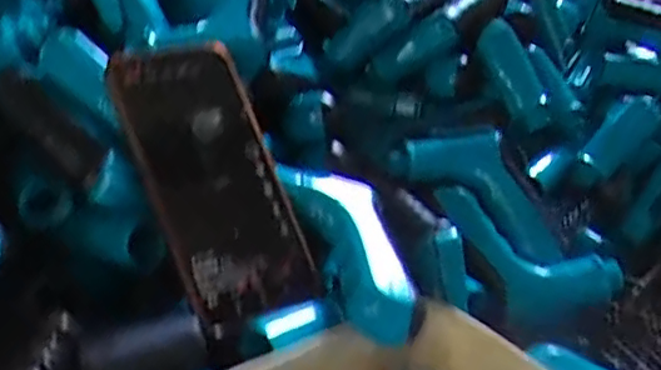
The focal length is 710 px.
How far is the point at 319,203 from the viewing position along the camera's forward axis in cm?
42.5

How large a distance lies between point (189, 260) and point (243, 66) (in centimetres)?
15.7

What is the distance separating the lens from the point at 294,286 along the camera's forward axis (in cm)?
39.8

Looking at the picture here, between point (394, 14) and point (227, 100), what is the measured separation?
203 mm

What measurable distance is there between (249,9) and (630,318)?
0.328 meters

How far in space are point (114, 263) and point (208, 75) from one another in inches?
4.74

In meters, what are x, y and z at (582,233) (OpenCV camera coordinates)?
(0.184, 0.035, 0.516)

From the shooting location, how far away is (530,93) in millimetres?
533

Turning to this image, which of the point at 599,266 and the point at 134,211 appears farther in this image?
the point at 599,266

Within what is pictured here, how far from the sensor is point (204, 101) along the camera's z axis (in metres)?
0.409

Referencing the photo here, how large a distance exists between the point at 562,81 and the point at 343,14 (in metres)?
0.189

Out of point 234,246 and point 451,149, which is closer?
point 234,246

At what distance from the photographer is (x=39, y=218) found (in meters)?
0.387

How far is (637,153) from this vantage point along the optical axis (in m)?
0.575

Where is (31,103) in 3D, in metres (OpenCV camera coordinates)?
(-0.168, -0.046, 0.396)

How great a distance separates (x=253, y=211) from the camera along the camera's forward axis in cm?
40.2

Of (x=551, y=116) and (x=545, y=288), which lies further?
(x=551, y=116)

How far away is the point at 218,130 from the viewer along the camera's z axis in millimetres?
404

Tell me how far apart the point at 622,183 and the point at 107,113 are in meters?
0.402

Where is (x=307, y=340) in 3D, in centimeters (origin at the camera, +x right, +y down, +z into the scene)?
(-1.2, 8.2, 37.2)

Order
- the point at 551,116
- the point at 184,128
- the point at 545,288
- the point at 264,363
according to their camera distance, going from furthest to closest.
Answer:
the point at 551,116, the point at 545,288, the point at 184,128, the point at 264,363

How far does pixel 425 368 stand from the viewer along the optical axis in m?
0.417

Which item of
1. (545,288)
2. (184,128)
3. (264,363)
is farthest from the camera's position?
(545,288)
